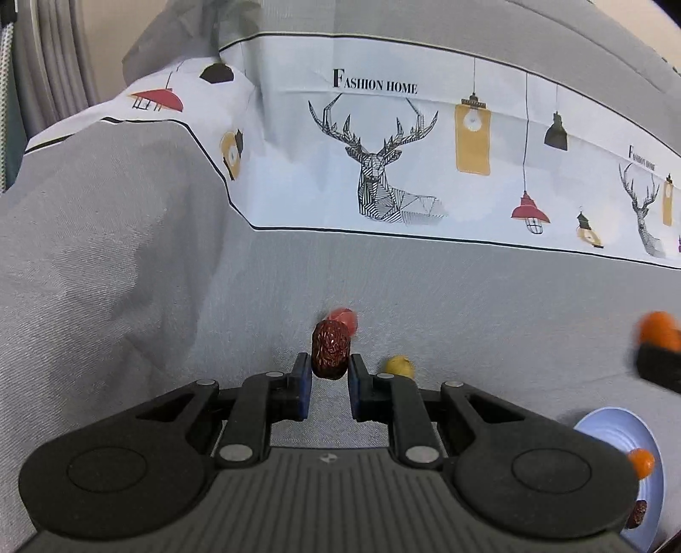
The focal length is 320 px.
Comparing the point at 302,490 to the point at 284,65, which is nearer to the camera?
the point at 302,490

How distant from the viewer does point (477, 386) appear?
0.851 feet

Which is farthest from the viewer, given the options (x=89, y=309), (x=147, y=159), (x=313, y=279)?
(x=313, y=279)

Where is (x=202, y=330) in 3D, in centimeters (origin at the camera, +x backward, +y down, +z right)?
(-27.8, 4.3, -12.0)

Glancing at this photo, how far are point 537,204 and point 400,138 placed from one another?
9.71 inches

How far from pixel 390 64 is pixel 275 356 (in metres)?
0.417

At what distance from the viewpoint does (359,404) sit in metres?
0.102

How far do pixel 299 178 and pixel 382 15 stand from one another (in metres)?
0.283

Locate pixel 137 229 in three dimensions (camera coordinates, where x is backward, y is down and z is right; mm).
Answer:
(-191, -38, -136)

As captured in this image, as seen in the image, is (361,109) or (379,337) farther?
(361,109)

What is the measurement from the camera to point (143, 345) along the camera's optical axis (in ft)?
0.643

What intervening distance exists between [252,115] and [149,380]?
0.370m

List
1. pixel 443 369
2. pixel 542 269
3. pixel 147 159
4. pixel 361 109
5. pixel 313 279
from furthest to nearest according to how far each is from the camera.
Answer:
pixel 361 109 > pixel 542 269 > pixel 313 279 > pixel 443 369 > pixel 147 159

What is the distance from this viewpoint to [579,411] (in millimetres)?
233

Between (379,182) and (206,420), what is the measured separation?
40.3cm

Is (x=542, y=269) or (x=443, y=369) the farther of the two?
(x=542, y=269)

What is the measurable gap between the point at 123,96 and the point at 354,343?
1.215 feet

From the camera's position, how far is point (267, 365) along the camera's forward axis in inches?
10.42

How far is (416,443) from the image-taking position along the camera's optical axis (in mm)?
64

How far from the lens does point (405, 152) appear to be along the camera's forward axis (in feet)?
1.386

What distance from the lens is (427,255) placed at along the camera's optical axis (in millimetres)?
364

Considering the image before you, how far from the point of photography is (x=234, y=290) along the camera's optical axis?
312 millimetres

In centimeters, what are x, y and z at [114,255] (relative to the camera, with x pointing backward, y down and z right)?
(-16.8, -1.9, -13.9)
